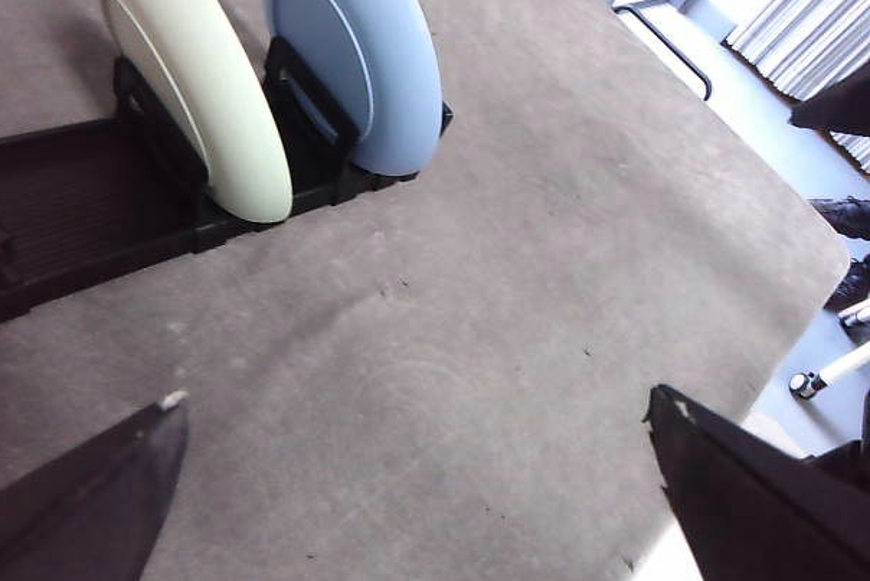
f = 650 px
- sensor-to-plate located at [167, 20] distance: 0.308 m
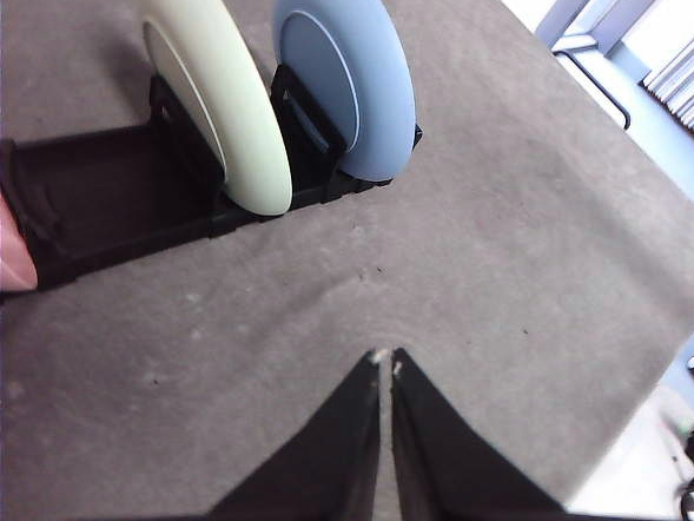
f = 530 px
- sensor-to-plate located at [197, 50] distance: 0.311 m
